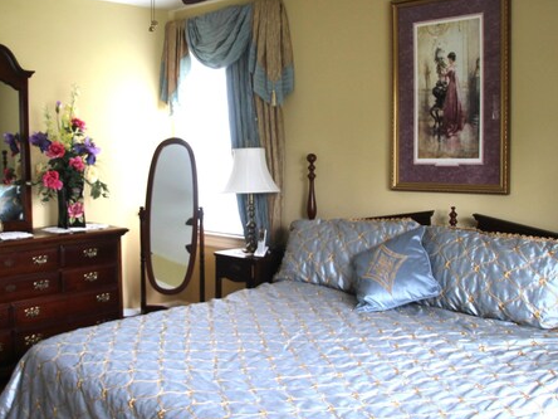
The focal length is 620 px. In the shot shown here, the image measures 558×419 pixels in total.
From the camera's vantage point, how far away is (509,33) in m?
3.29

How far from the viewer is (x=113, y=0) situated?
14.9 feet

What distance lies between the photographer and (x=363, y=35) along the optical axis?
12.6 feet

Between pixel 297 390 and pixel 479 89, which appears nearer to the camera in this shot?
pixel 297 390

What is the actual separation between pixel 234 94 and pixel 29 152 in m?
1.50

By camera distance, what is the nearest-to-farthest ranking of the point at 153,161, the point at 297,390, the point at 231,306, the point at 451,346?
the point at 297,390 → the point at 451,346 → the point at 231,306 → the point at 153,161

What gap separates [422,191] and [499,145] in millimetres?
515

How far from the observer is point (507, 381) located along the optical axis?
218 centimetres

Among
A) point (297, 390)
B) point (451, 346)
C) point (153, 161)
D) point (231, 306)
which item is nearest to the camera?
point (297, 390)

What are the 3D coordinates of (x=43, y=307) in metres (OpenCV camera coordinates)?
(-1.49, 0.62, 3.83)

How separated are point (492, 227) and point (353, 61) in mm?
1333

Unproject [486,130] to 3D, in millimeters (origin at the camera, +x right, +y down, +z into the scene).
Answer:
(1120, -430, 3394)

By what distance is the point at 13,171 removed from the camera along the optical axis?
4.05m

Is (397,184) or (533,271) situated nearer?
(533,271)

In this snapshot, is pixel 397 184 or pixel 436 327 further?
pixel 397 184

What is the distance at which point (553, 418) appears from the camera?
1962mm

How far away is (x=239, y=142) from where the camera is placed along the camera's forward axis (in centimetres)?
445

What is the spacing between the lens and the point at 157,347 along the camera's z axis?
8.14ft

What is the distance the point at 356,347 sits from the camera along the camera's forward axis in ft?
8.28

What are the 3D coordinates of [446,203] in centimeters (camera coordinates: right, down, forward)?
(95, -4, 359)

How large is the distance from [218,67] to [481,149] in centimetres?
202

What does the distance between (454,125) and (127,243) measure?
8.92 ft

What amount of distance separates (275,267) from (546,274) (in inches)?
68.7
